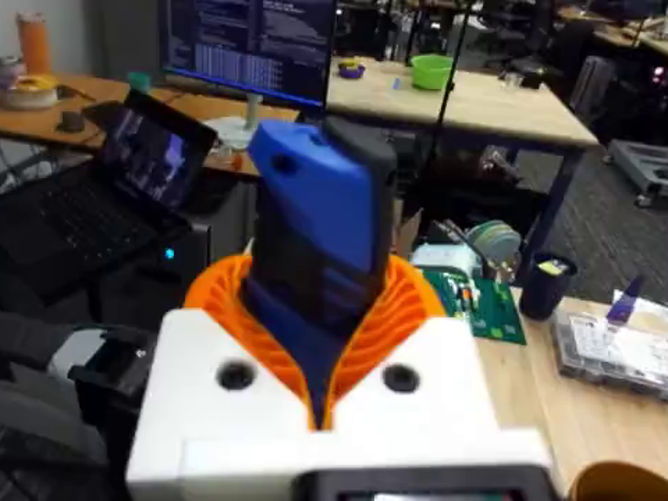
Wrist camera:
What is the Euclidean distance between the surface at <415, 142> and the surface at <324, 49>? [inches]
~92.4 inches

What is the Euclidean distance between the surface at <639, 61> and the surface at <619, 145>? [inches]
~54.8 inches

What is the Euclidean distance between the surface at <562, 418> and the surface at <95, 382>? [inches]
~27.2 inches

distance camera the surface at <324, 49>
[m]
~1.492 meters

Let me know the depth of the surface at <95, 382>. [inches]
~16.4 inches

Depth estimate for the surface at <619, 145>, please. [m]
~5.009 meters

